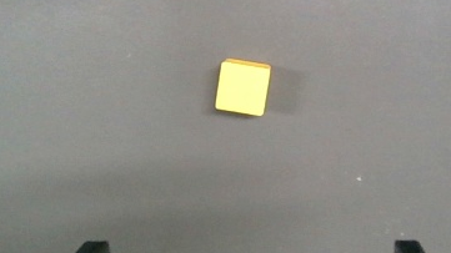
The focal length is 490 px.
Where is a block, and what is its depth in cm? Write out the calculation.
Pixel: (244, 80)
Edges: (239, 112), (247, 61)
Size in the image = √((247 - 239)² + (112 - 61)²) = 52 px
True size ≈ 5.3 cm
Depth = focal length · true size / size in the image = 490 · 5.3 / 52 = 49.9 cm
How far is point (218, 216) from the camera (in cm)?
56.7
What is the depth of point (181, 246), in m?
0.571
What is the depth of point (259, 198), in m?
0.565
